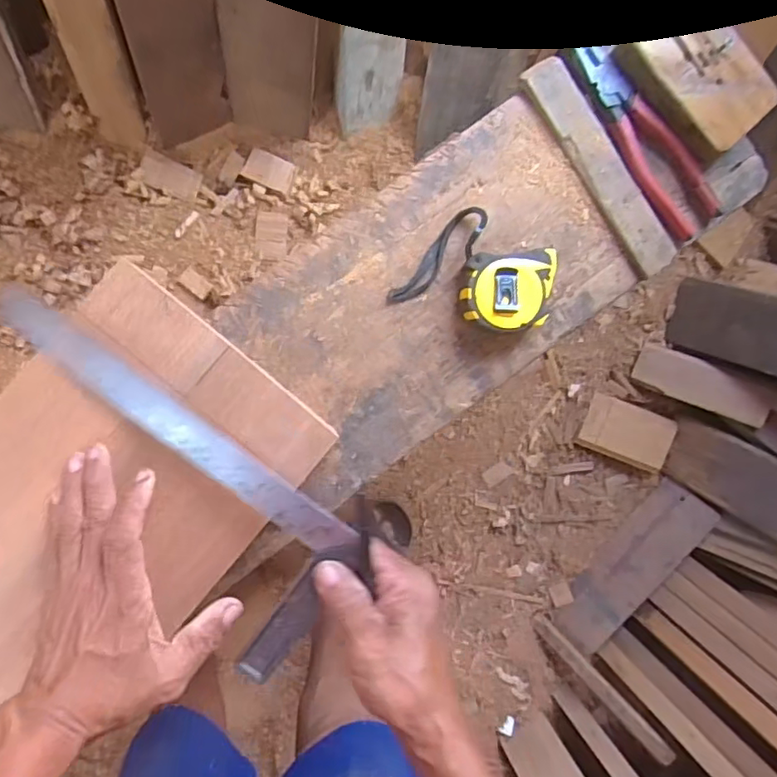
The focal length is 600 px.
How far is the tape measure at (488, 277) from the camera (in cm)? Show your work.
Opposite edges: (404, 284), (546, 321)
Actual size: about 11.5 cm
Apparent size = sqrt((546 - 404)^2 + (321 - 284)^2) = 147 px
Distance from the camera = focal length * actual size / apparent size = 600 * 11.5 / 147 = 46.9 cm
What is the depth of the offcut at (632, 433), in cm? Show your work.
Opposite edges: (584, 416), (669, 450)
Actual size: about 17.0 cm
Apparent size = sqrt((669 - 584)^2 + (450 - 416)^2) = 92 px
Distance from the camera = focal length * actual size / apparent size = 600 * 17.0 / 92 = 110.9 cm
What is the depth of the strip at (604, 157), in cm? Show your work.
Opposite edges: (536, 63), (662, 270)
Actual size: about 19.8 cm
Apparent size = sqrt((662 - 536)^2 + (270 - 63)^2) = 242 px
Distance from the camera = focal length * actual size / apparent size = 600 * 19.8 / 242 = 49.1 cm
